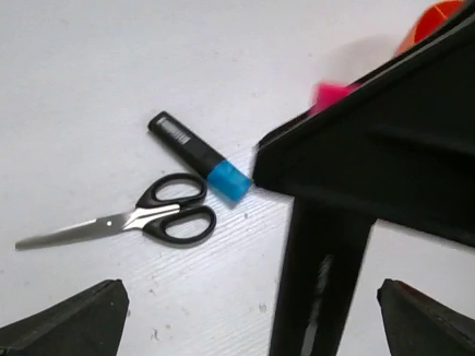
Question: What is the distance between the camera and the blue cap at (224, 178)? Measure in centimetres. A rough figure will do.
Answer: The camera is 37 cm from the blue cap at (224, 178).

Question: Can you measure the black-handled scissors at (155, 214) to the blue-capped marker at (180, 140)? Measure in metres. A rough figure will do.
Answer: I get 0.07 m.

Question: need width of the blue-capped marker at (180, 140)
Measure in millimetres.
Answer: My estimate is 24 mm.

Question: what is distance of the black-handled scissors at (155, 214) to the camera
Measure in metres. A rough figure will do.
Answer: About 0.36 m from the camera.

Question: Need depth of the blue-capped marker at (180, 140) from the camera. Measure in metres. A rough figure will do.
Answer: I'd say 0.38 m.

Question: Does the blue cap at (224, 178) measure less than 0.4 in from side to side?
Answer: No.

